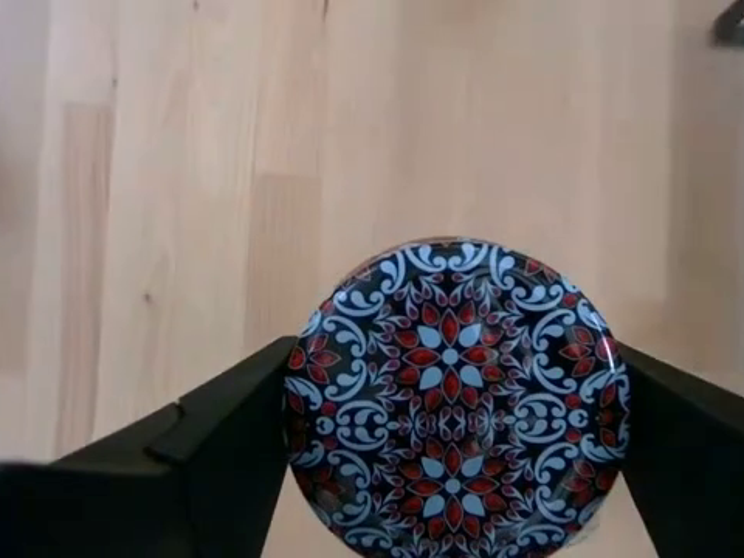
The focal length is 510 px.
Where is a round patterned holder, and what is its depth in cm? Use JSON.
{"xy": [458, 380], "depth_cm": 8.2}
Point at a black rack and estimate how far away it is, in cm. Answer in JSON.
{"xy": [740, 33], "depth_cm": 34.4}
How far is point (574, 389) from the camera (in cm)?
8.2
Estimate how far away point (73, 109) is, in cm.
32.9
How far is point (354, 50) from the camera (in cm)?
33.6
